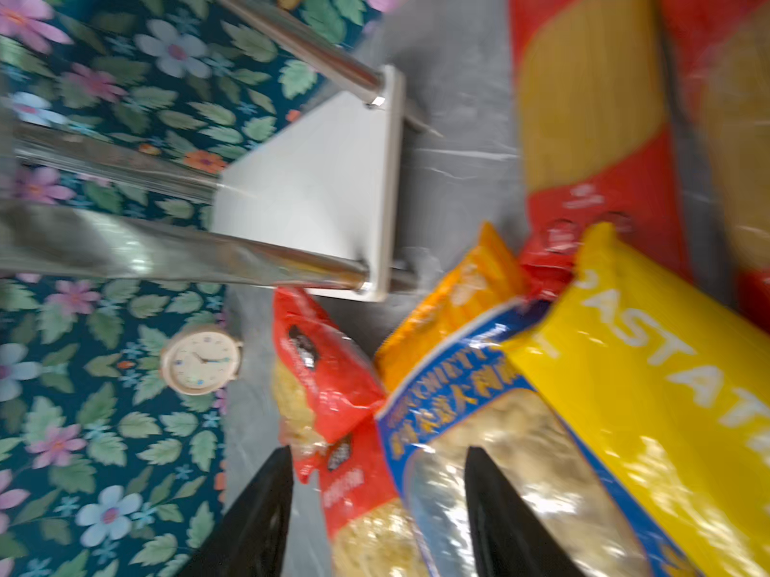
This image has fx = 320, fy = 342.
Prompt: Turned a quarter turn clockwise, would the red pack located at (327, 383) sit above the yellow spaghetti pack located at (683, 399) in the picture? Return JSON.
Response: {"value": "yes"}

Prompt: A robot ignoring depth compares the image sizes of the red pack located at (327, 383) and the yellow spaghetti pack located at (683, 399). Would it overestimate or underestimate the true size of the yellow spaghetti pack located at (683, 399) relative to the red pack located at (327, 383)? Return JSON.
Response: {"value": "overestimate"}

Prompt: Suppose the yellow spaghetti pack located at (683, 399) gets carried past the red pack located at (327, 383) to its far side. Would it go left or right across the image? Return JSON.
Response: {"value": "left"}

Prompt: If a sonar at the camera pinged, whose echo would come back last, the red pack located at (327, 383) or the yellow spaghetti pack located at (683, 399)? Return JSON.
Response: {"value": "the red pack"}

